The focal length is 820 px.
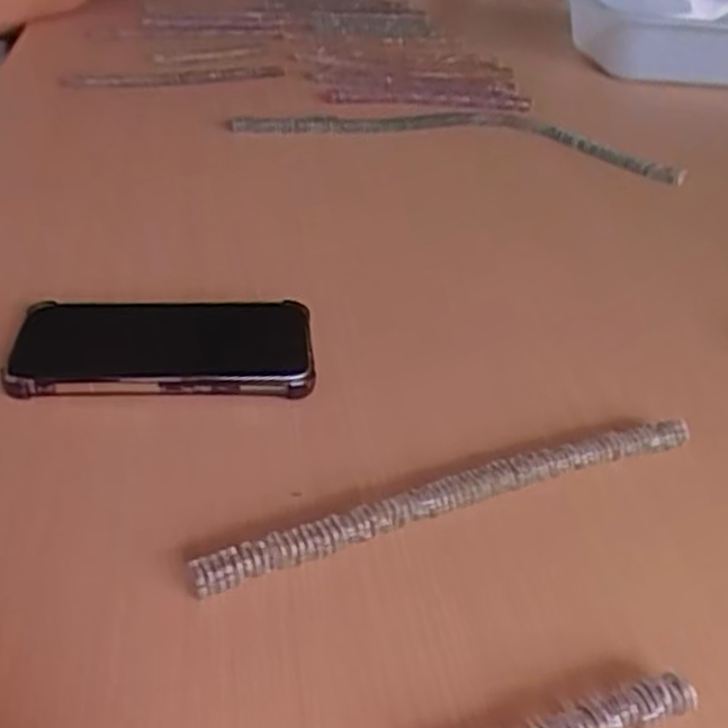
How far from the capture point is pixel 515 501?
39.1 cm

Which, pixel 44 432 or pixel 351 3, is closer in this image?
pixel 44 432

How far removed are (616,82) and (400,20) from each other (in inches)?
11.97

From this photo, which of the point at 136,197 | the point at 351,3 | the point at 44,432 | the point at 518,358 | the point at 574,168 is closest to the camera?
the point at 44,432

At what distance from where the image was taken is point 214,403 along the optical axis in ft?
1.414

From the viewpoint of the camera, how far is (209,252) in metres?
1.077

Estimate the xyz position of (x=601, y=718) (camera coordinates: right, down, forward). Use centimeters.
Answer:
(8.5, 12.7, 29.0)

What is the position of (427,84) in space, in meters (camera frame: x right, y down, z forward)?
(0.070, -0.310, 0.915)

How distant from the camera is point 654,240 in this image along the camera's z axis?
0.904m

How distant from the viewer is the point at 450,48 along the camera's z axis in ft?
3.435

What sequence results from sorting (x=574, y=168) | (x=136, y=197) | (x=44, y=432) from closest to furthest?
(x=44, y=432), (x=574, y=168), (x=136, y=197)

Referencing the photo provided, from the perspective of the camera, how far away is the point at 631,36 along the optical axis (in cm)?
104.3

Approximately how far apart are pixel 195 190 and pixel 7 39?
0.286 metres

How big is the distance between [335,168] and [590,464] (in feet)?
1.765

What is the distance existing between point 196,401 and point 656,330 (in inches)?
27.68

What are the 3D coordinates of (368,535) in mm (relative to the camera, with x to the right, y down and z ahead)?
(2, 76, 361)

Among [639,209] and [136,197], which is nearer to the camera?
[639,209]

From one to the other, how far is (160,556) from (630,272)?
72.4 cm

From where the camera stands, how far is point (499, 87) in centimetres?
92.3

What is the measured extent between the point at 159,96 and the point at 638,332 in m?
0.622

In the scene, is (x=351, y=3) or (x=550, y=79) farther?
(x=351, y=3)

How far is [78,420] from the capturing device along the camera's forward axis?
1.384 ft

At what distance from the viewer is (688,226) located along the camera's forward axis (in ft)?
2.913
